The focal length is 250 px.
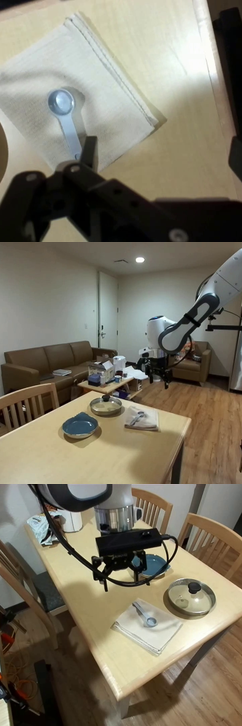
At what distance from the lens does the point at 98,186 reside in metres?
0.098

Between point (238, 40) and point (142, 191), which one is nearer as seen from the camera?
point (142, 191)

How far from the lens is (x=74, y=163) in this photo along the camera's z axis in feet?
0.399

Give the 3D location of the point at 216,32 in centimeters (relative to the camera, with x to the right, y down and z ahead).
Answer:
(43.0, -40.1, 112.0)

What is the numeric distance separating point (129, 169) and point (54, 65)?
20.6 cm

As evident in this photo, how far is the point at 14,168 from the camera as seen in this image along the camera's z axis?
1.357 feet

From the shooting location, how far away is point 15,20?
1.231 ft

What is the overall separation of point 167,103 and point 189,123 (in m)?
0.049

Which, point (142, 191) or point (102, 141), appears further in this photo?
point (142, 191)

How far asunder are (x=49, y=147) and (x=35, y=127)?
4.0 centimetres

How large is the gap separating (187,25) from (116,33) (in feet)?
0.358

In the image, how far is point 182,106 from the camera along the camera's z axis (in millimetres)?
397

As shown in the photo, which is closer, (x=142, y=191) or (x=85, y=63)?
(x=85, y=63)

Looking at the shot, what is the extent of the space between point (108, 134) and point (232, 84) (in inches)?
35.20

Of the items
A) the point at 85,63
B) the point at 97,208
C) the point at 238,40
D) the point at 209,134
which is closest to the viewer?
the point at 97,208

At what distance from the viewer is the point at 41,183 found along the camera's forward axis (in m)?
0.107

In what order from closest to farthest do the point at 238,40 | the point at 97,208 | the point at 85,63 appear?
the point at 97,208 → the point at 85,63 → the point at 238,40

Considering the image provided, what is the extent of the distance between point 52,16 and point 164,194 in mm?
339

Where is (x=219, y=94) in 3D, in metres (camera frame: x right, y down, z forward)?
(0.157, -0.042, 0.395)

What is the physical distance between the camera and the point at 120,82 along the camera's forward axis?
0.380 metres

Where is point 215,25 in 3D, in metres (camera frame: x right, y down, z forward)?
(0.418, -0.425, 1.096)

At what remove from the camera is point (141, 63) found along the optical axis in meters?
0.387

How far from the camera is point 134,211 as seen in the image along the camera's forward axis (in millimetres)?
82
